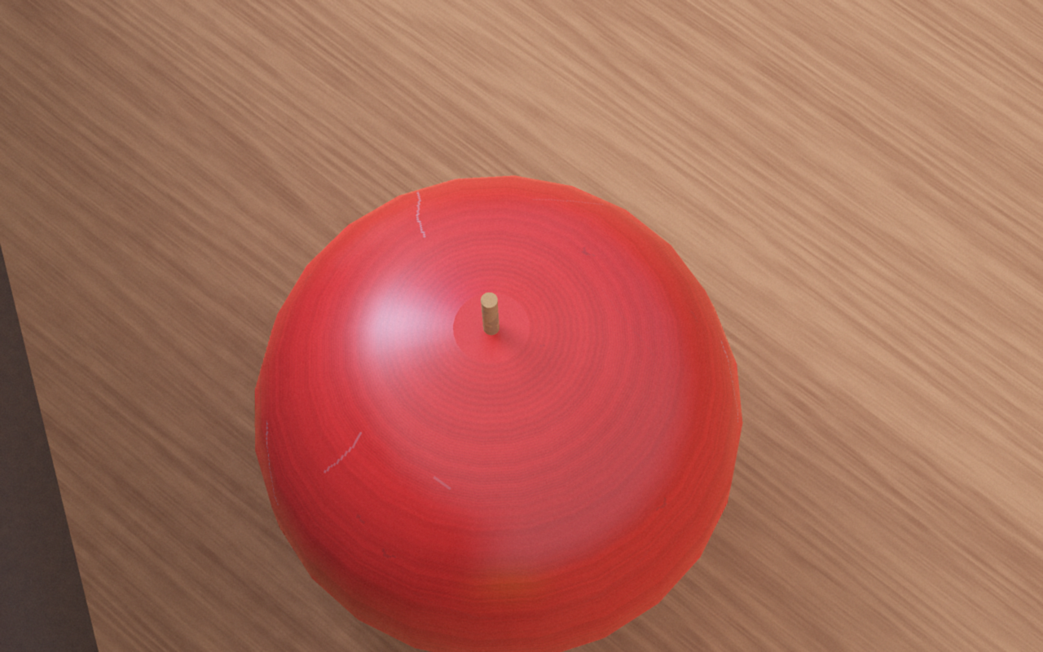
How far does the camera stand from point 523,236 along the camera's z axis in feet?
1.113

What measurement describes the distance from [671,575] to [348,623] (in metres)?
0.070

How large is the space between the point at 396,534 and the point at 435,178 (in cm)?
11.3

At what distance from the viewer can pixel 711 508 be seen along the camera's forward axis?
349 mm

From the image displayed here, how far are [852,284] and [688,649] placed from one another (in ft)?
0.260

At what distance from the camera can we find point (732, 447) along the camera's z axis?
0.352 m

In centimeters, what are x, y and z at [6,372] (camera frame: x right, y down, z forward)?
(-8.9, 0.8, 37.5)

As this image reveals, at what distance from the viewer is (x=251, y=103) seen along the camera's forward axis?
434mm

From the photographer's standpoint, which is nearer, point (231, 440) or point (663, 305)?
point (663, 305)

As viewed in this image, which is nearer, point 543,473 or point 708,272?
point 543,473

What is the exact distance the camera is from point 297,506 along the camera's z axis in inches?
13.50

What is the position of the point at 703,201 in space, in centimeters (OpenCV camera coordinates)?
(3.6, -2.4, 42.3)

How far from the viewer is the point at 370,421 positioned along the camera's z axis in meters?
0.330

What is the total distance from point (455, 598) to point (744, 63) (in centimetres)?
14.9

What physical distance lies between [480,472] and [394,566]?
22 mm

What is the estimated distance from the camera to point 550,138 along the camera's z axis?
1.408ft

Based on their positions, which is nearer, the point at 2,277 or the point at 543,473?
the point at 543,473

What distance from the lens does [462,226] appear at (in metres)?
0.342

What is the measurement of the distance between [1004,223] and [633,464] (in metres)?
0.124

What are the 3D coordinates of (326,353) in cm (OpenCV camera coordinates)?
(-3.0, 0.4, 33.7)

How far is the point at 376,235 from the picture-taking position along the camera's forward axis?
34.6 centimetres
